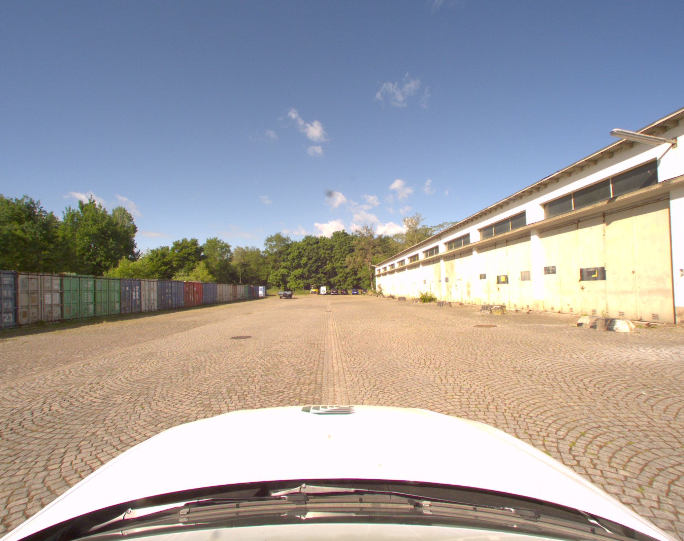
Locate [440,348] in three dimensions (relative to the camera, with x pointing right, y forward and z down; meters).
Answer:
(2.28, 7.56, 1.82)

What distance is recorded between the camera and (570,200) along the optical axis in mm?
13457

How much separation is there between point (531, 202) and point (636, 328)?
8.50 metres

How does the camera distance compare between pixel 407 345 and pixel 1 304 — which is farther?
pixel 1 304

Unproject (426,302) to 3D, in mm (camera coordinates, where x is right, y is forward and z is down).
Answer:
(6779, 26361, 2615)

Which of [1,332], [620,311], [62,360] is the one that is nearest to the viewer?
[62,360]

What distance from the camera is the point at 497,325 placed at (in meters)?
10.8

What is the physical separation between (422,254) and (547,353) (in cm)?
2688

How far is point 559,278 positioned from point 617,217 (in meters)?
3.36

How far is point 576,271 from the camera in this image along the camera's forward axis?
1304 cm

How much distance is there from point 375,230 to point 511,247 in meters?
47.1

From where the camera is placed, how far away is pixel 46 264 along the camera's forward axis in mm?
33947

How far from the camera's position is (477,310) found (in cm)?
1738

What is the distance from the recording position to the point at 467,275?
74.8 ft

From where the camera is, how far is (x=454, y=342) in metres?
8.27

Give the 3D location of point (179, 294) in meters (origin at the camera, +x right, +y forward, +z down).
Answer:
(-15.63, 29.77, 2.34)

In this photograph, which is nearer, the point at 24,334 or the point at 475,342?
the point at 475,342

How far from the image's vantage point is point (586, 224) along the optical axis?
1257cm

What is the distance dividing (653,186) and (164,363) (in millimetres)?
13725

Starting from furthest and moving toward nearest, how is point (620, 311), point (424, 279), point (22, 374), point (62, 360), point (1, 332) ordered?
point (424, 279) → point (1, 332) → point (620, 311) → point (62, 360) → point (22, 374)

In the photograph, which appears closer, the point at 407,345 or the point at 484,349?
the point at 484,349

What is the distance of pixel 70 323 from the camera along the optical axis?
53.6ft

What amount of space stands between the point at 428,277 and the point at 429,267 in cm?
109
